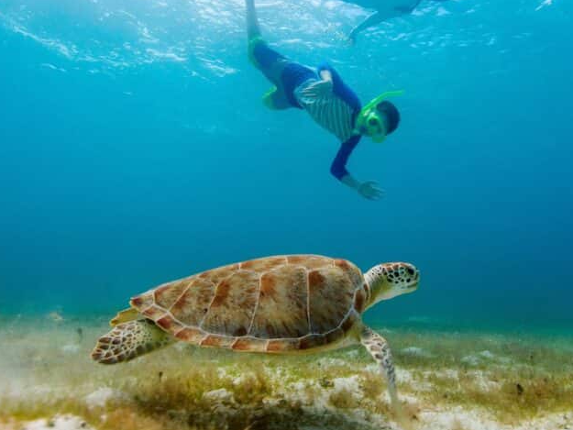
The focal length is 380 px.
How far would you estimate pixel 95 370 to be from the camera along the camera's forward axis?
16.9 feet

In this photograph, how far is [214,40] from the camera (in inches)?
882

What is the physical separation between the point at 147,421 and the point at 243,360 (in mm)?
2447

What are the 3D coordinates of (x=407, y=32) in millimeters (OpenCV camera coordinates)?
(6303, -9425, 18719)

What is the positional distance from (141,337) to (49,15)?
84.3 feet

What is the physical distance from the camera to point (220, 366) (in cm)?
492

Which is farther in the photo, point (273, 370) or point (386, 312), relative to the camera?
point (386, 312)

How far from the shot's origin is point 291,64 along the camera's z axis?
916cm

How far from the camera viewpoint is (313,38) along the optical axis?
65.6ft

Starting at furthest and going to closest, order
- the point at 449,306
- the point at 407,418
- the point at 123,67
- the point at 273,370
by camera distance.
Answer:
the point at 449,306 → the point at 123,67 → the point at 273,370 → the point at 407,418

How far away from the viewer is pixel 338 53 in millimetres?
21420

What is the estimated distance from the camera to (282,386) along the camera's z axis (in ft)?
13.0

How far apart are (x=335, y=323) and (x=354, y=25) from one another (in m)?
18.3

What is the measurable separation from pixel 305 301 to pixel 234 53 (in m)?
22.3

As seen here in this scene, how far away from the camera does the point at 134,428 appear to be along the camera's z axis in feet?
9.28

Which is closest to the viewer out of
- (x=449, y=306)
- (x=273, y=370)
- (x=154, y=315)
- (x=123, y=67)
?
(x=154, y=315)

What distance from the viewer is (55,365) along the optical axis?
601 cm

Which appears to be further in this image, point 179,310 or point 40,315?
point 40,315

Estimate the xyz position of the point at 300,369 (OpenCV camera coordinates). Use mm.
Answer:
(217, 1899, 4862)

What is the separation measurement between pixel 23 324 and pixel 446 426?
14.0m

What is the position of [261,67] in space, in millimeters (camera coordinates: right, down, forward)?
(-547, -3812, 10078)

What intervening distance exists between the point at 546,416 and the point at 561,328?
19.6 m

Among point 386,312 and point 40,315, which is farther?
point 386,312
